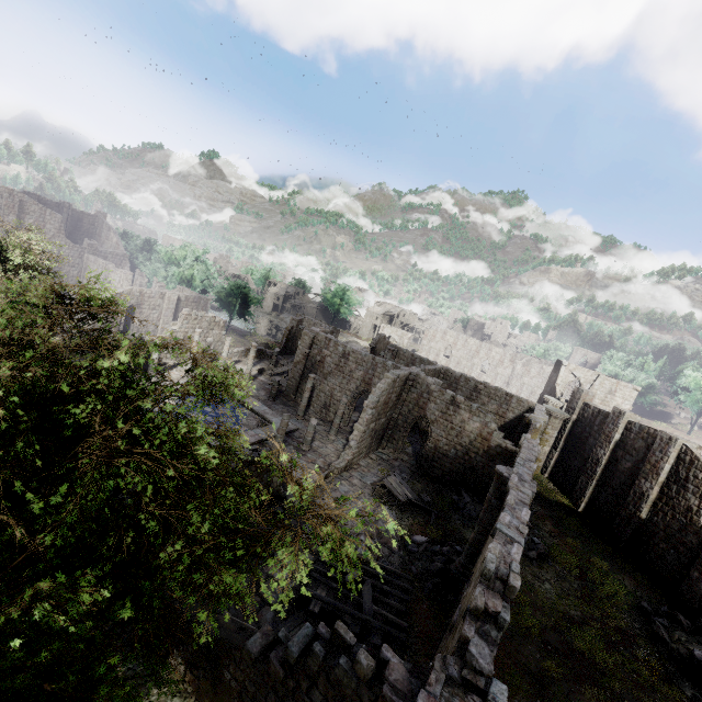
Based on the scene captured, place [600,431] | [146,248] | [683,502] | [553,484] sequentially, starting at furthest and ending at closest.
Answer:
[146,248] > [553,484] > [600,431] > [683,502]

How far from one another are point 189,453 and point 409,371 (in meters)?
22.8

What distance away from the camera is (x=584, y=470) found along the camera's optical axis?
28.0m

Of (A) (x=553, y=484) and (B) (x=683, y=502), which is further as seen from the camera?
(A) (x=553, y=484)

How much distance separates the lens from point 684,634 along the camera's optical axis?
16.6 meters

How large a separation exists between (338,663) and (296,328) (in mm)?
39433

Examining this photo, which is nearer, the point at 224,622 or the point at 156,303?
the point at 224,622

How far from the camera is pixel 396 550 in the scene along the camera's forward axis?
58.9ft

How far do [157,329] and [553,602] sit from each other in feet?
148

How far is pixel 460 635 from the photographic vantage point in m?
7.50

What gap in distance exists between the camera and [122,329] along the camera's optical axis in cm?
4269

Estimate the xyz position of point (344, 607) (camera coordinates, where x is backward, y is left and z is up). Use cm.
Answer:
(-1302, 22, -950)

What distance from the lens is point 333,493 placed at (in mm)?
20953

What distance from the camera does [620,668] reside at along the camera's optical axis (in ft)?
47.5

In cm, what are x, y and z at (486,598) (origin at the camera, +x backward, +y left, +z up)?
(-782, -302, -551)

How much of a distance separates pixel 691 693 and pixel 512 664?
7.62 metres

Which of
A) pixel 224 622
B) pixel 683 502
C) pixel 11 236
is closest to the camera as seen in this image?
pixel 224 622

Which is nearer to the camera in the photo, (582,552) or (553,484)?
(582,552)

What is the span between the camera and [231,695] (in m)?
9.44

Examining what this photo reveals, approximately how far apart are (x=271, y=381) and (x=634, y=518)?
30.6m

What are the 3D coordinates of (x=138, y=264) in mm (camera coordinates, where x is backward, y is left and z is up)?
(-58812, 35563, 14427)

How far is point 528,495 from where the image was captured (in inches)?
502

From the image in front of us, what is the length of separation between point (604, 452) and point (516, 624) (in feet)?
55.8
